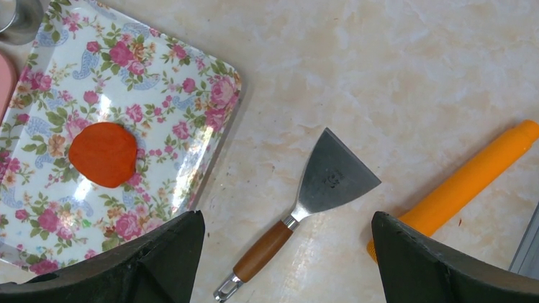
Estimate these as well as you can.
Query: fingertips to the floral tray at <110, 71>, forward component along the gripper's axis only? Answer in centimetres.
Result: ~22.4 centimetres.
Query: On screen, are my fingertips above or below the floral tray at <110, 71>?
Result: Below.
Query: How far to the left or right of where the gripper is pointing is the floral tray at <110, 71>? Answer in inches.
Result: 7.7 inches left.
